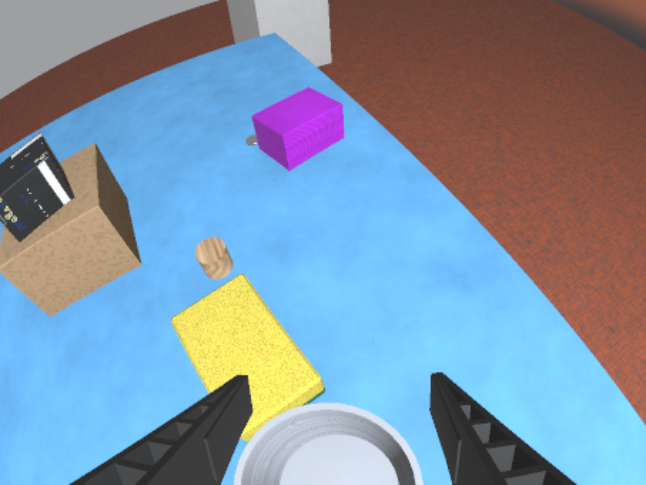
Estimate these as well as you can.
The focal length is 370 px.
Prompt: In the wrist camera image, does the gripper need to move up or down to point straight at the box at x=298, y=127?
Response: up

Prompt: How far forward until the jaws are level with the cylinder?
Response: 13.8 cm

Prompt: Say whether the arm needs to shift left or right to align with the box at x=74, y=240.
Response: left

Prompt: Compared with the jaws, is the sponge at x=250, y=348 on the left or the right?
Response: left

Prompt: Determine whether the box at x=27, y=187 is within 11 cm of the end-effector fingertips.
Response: no

